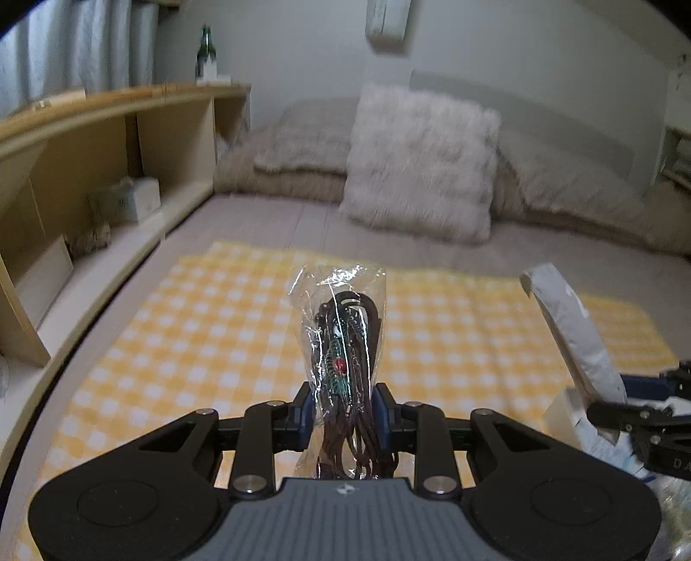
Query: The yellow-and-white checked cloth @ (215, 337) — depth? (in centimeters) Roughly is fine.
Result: about 39 cm
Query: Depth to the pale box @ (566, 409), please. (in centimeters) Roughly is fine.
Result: about 28 cm
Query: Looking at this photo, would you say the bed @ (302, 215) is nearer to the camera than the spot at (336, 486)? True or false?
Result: false
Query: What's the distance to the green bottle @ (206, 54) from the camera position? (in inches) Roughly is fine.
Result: about 30 in
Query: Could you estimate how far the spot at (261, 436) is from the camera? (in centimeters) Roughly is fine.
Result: about 8 cm
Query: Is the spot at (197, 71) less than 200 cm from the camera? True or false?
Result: true
